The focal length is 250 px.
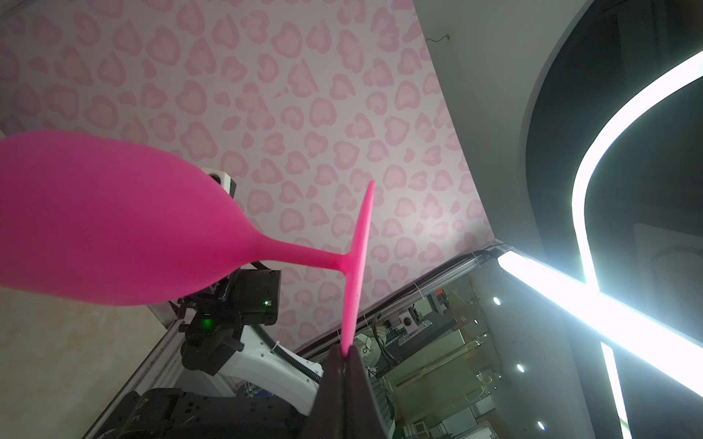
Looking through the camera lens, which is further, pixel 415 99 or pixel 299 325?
pixel 299 325

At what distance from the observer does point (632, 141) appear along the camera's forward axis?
1.404 meters

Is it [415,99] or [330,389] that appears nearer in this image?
[330,389]

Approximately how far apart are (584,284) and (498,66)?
184.1 centimetres

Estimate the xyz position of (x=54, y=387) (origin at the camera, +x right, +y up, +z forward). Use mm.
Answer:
(-478, -261, 407)

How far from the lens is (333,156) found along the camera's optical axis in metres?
0.669

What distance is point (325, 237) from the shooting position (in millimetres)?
717

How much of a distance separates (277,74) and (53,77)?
0.489m

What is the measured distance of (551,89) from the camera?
1.689 metres

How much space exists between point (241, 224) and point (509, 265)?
2.351 feet

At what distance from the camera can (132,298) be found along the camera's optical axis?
0.106 metres

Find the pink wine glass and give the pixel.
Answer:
[114, 228]

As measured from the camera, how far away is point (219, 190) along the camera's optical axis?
0.125 meters

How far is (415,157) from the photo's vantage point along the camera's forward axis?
0.696 m

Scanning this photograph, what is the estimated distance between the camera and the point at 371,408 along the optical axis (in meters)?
0.064

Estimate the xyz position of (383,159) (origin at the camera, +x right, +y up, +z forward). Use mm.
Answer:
(116, 158, 688)

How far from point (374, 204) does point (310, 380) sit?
1.449ft

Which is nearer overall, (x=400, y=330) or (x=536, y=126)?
(x=400, y=330)
